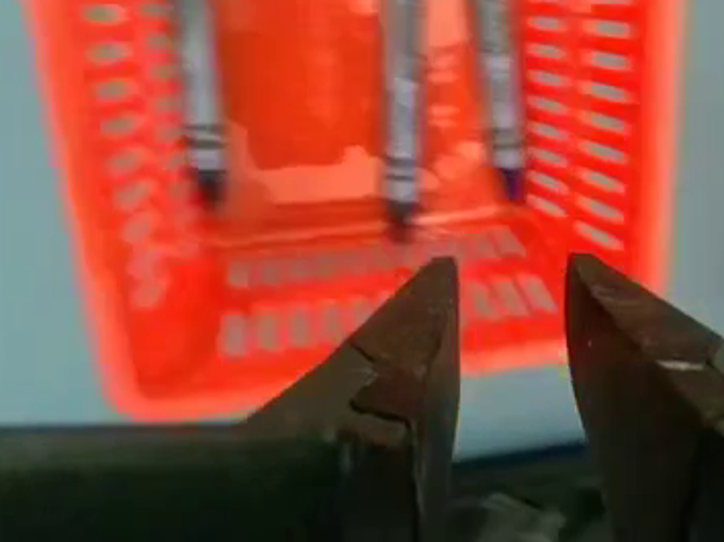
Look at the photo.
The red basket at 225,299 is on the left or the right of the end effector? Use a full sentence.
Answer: To line up with the red basket at 225,299, the gripper must shift left.
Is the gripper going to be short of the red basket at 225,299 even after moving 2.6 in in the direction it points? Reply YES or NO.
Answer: NO.
